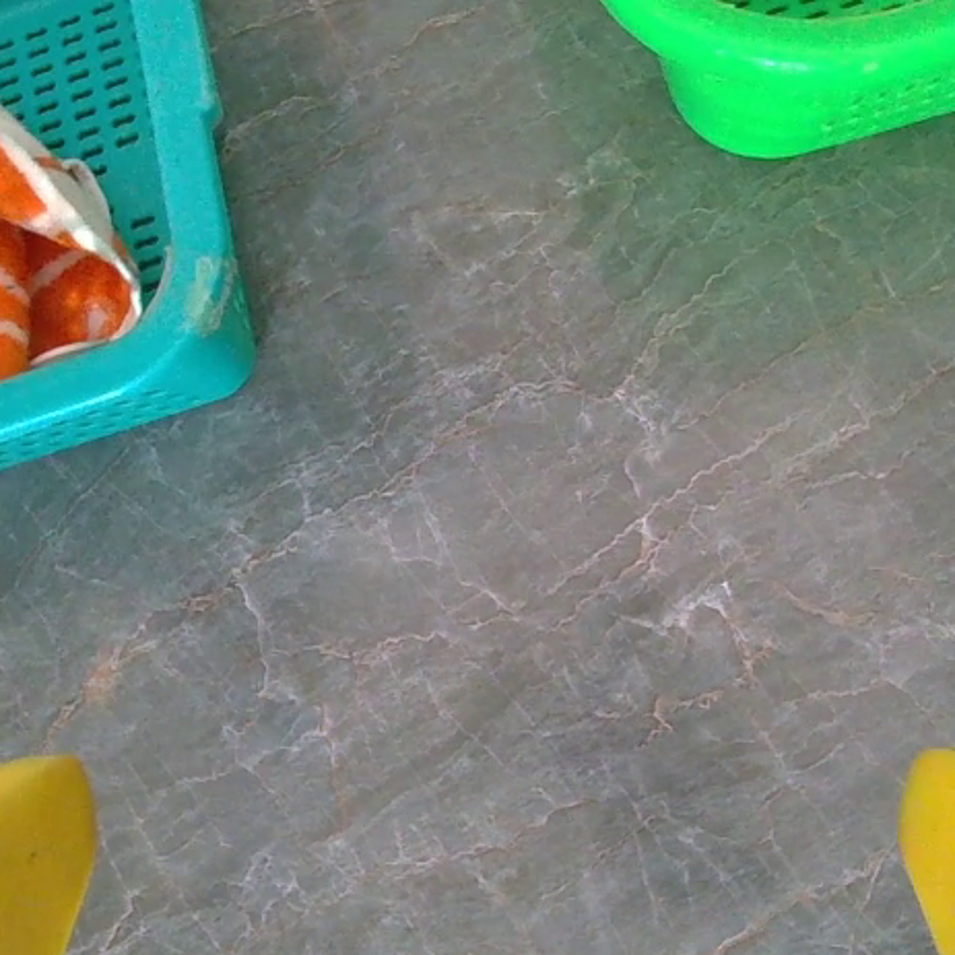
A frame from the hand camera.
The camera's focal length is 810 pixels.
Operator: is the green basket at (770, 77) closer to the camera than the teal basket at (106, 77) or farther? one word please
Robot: closer
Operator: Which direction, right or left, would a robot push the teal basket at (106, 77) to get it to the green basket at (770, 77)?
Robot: right
